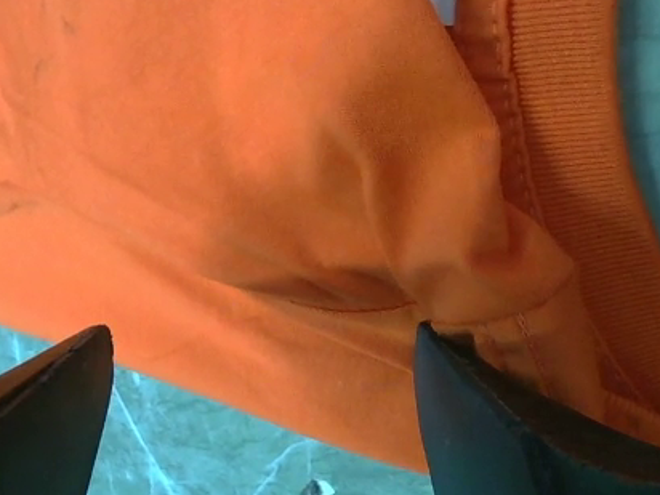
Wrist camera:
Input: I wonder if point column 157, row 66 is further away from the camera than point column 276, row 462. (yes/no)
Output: No.
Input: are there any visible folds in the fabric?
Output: yes, the fabric has visible folds.
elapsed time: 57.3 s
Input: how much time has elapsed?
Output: 57.3 s have elapsed.
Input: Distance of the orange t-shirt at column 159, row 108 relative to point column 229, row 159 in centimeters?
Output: 2.6 cm.
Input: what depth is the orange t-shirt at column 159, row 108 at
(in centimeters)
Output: 16.2 cm.
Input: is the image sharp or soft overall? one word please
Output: soft
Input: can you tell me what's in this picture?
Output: a crumpled orange garment with a ribbed band lies on a teal, marble-patterned surface, with two dark gripper fingers in front of it.
